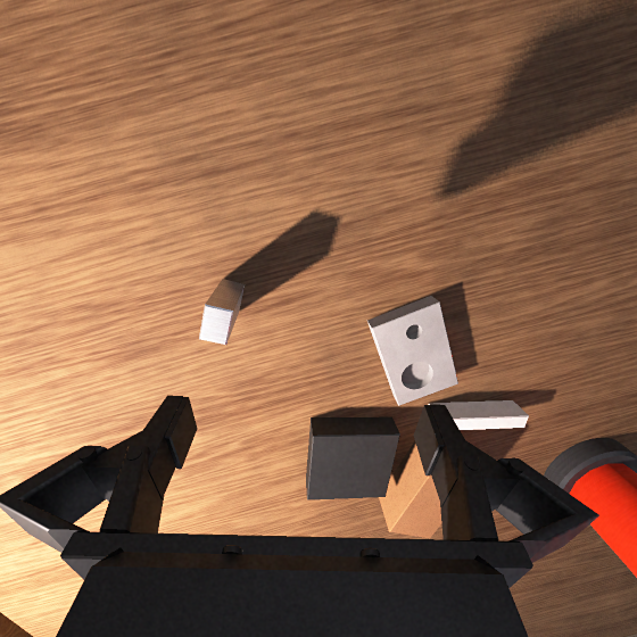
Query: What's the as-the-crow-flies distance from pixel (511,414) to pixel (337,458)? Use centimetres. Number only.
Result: 15
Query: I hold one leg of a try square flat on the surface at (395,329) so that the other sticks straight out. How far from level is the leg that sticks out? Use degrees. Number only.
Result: 90
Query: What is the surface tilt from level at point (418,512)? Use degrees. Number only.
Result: 0
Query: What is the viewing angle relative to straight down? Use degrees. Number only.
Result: 24
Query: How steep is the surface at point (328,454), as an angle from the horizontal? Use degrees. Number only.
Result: 0
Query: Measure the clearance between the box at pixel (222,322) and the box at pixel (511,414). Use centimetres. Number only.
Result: 18
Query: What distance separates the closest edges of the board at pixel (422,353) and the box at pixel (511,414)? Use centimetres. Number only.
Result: 2
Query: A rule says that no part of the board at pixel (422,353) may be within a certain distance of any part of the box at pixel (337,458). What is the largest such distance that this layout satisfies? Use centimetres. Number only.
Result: 2
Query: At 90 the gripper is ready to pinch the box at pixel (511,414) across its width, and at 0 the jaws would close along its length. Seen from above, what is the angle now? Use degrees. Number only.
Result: 0
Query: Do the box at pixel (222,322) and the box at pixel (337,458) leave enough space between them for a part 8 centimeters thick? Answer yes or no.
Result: yes
